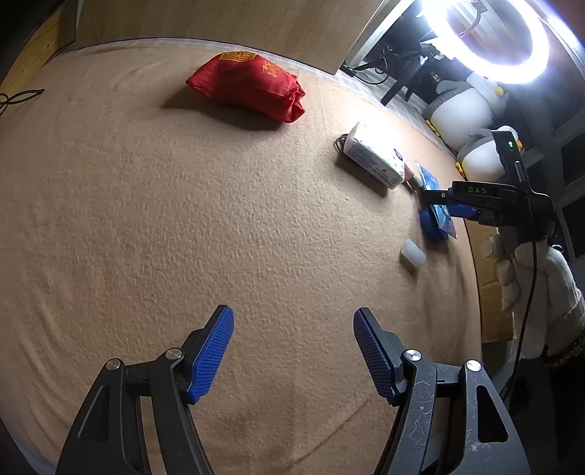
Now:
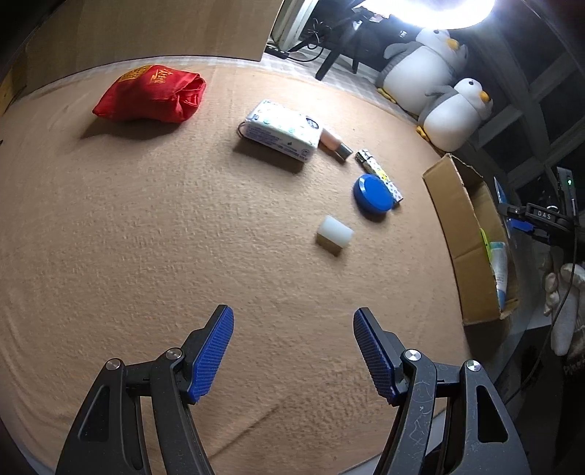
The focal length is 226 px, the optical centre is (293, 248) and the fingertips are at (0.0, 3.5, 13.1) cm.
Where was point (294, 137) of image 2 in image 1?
[389, 166]
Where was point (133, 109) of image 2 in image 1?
[237, 94]
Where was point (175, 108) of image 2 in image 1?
[288, 107]
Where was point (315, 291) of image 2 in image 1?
[399, 302]
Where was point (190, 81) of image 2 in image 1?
[296, 83]
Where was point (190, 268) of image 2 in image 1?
[310, 272]
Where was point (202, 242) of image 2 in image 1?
[319, 249]
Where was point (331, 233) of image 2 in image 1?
[410, 255]
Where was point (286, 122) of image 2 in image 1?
[382, 149]
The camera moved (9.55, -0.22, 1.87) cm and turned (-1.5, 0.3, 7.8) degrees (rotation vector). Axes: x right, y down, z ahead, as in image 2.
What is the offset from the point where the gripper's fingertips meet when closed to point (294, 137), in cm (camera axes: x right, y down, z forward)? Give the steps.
In image 1: (389, 166)
Lens distortion: too large to triangulate
Estimated depth ≈ 21.2 cm
Right of the camera ≈ 0.1 cm
Down from the camera ≈ -11.4 cm
From the fingertips = (right, down, depth) − fingertips = (0.1, -11.4, 21.2) − (0.0, 3.5, 13.1) = (0.1, -14.9, 8.1) cm
Between the fingers? no
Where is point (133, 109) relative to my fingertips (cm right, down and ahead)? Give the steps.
In image 1: (237, 94)
Lens distortion: too large to triangulate
Estimated depth ≈ 16.2 cm
Right of the camera ≈ -17.2 cm
Down from the camera ≈ -15.1 cm
From the fingertips = (right, down, depth) − fingertips = (-17.2, -15.1, 16.2) − (0.0, 3.5, 13.1) = (-17.2, -18.6, 3.1) cm
Between the fingers? no
